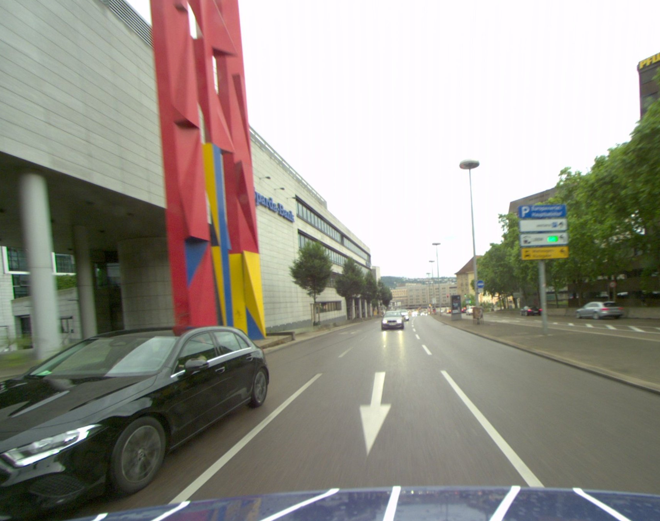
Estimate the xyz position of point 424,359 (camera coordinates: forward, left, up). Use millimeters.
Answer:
(10294, -2935, -3045)

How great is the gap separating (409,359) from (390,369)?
1.55 m

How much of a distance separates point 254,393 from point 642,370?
7632 mm

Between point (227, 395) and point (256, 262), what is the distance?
12.5 m

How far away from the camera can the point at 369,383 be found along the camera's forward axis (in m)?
7.56

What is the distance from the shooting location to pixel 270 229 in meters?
33.0

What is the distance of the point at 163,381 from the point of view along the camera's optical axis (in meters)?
4.74

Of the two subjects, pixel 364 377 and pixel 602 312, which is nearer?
pixel 364 377

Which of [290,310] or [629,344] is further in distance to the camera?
[290,310]

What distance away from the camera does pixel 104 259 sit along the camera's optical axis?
110 feet

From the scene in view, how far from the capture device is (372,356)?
40.0 feet

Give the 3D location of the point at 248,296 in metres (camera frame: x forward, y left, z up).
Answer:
(16.68, 3.46, -1.69)

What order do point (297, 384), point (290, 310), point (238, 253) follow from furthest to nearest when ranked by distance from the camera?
point (290, 310) → point (238, 253) → point (297, 384)

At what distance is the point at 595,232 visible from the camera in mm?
25232

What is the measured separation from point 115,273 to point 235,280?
21440 mm

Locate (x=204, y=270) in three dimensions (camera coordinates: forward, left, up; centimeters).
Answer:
(1439, 447, -45)

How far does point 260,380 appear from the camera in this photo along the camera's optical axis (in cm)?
593

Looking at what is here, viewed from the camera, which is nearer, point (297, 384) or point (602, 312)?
point (297, 384)

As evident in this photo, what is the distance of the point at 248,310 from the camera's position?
1686 cm

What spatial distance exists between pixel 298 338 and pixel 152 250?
13.6 metres

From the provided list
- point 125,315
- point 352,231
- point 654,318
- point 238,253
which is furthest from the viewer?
point 352,231

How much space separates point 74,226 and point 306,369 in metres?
19.9

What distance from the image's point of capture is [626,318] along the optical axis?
74.5 feet
